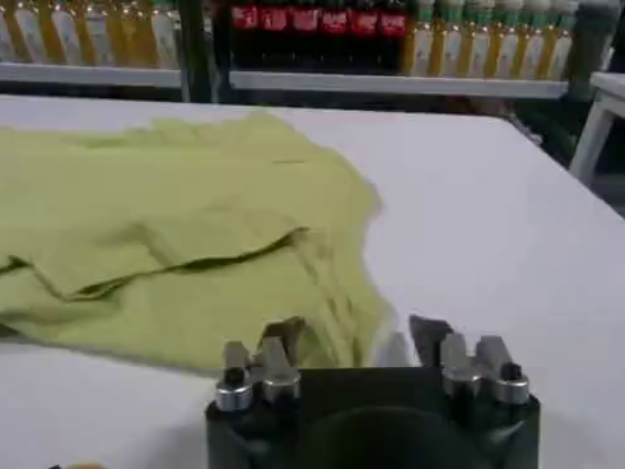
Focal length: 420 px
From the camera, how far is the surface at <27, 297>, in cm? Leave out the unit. 25.4
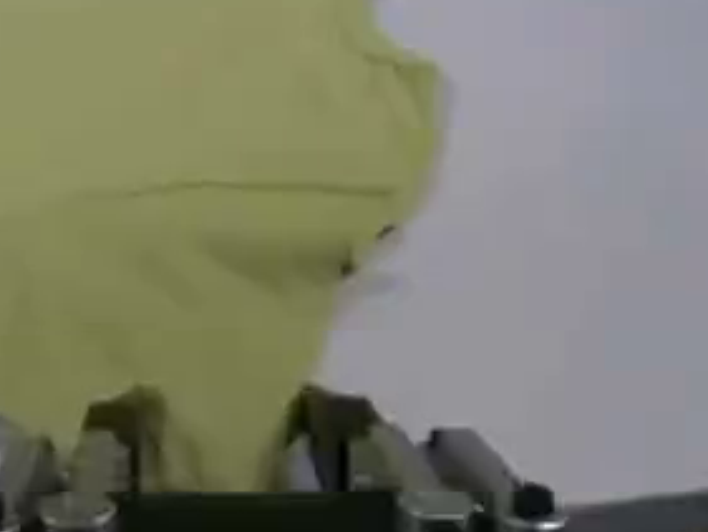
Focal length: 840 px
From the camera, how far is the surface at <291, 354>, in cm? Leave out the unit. 25.3
